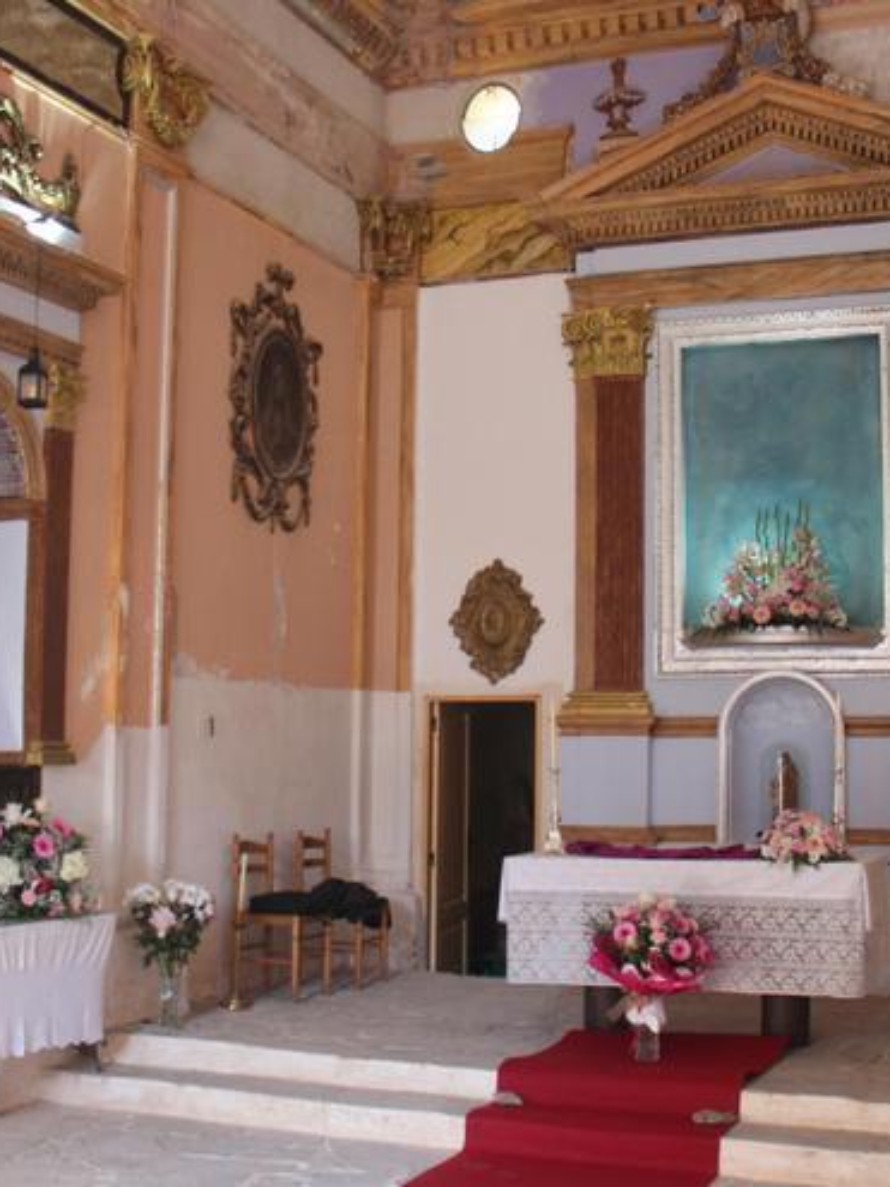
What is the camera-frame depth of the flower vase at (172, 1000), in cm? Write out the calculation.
Edges: (175, 966), (175, 1028)
Physical span parallel to the image plane ≈ 36.3 cm
Apparent span = 1028 - 966 = 62 px
Focal length ≈ 1760 px
Depth = focal length * physical span / apparent span = 1760 * 36.3 / 62 = 1030.5 cm
